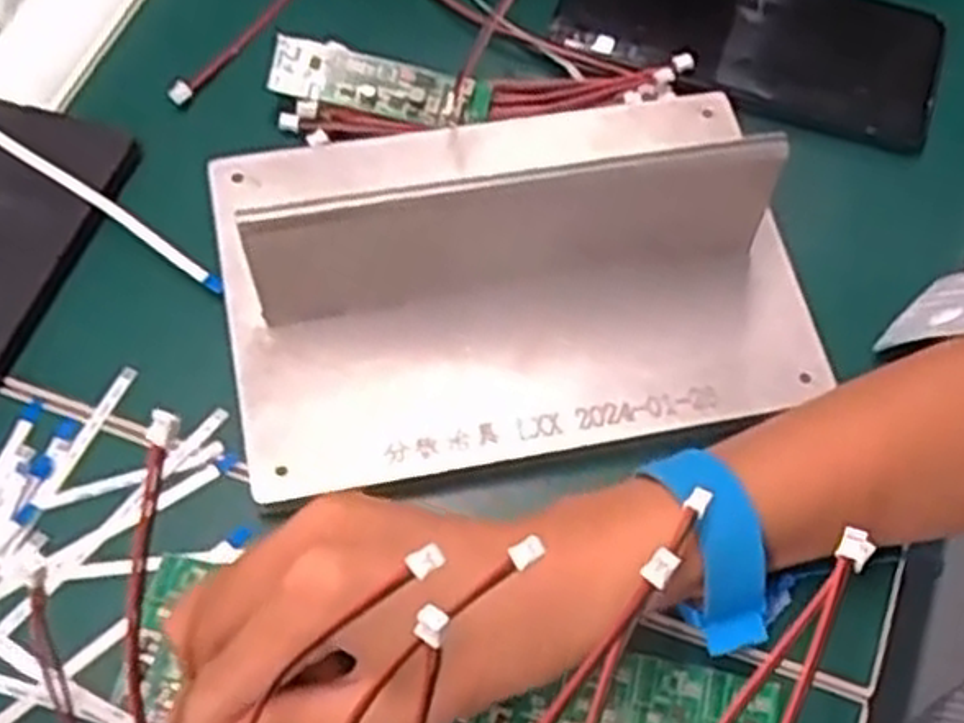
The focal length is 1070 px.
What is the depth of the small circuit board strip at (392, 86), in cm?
41.6
